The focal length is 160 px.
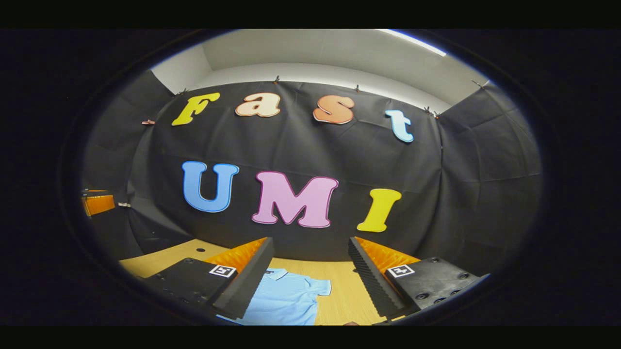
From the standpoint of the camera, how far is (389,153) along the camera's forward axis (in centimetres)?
66.3

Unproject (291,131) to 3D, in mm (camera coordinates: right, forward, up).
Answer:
(-80, 644, 234)

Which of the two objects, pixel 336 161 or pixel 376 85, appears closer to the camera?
pixel 336 161

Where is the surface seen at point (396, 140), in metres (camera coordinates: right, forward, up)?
(0.450, 0.669, 0.214)

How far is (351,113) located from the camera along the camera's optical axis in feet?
2.17

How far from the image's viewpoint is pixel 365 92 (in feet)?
2.25

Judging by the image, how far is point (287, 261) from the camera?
0.69 m

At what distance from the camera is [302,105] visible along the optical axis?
66.1cm

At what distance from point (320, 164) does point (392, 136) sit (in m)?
0.41

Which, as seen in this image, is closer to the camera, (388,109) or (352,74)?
(388,109)

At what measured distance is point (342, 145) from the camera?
0.65 meters

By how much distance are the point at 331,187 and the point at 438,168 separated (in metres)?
0.69

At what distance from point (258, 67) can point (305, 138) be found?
1317mm

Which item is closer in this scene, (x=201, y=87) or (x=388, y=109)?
(x=388, y=109)

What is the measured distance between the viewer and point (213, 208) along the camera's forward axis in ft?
2.10

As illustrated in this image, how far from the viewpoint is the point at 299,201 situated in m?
0.66

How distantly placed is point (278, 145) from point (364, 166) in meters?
0.40

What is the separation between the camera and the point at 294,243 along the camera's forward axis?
0.68m

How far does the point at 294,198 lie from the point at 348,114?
0.52 meters

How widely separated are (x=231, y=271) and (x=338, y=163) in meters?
0.63

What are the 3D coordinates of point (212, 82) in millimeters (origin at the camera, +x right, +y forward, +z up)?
(-1047, 1084, 1161)
